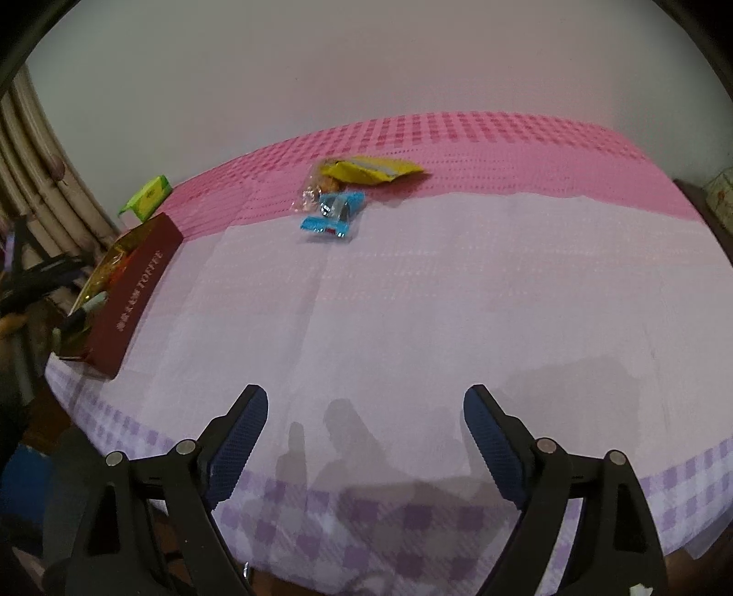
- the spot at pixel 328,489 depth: 0.12 m.
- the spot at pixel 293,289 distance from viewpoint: 0.21 m.
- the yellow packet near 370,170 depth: 0.24 m.
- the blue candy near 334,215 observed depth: 0.23 m.
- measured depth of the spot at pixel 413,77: 0.35 m.
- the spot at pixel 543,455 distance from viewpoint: 0.06 m.
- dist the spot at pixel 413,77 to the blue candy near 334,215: 0.35 m.
